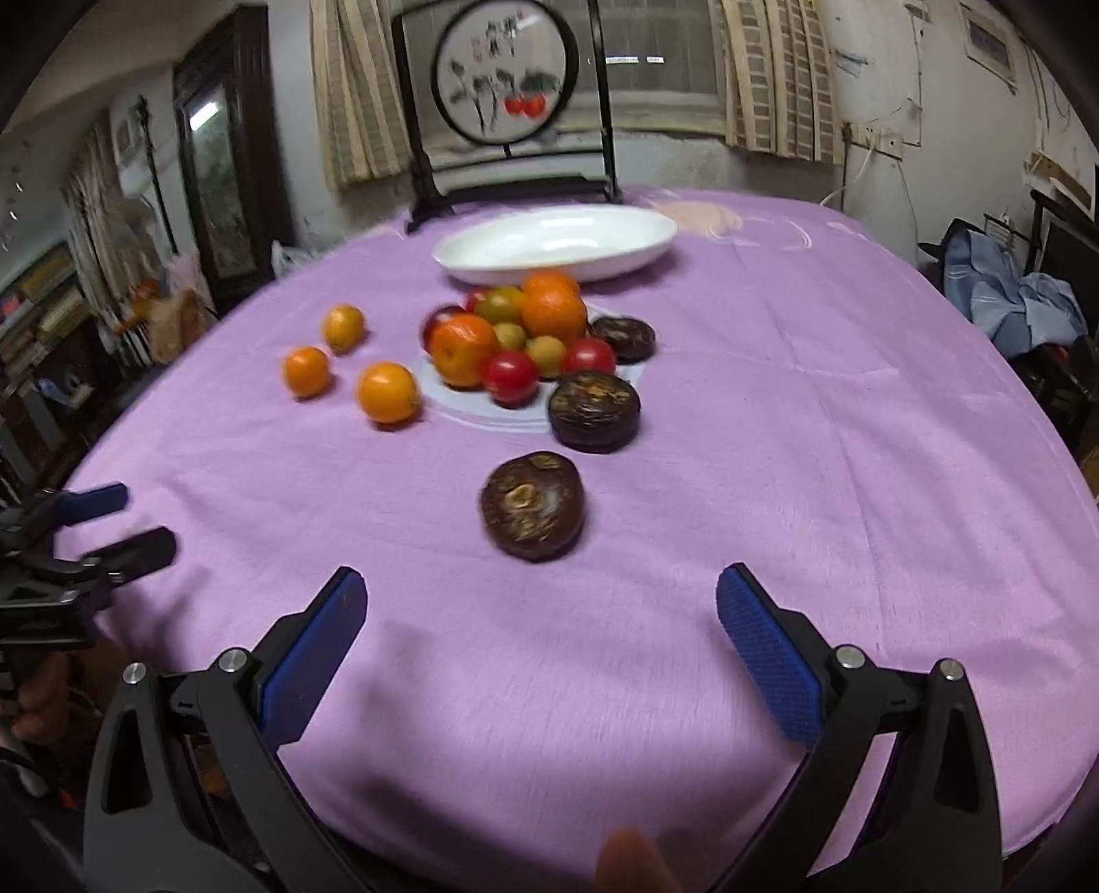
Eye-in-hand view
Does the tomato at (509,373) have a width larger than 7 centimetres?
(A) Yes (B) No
B
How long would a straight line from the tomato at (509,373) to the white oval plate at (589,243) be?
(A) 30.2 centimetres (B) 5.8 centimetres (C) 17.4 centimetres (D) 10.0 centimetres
A
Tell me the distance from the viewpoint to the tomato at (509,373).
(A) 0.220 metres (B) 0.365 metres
A
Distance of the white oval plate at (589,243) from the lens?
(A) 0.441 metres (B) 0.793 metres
A
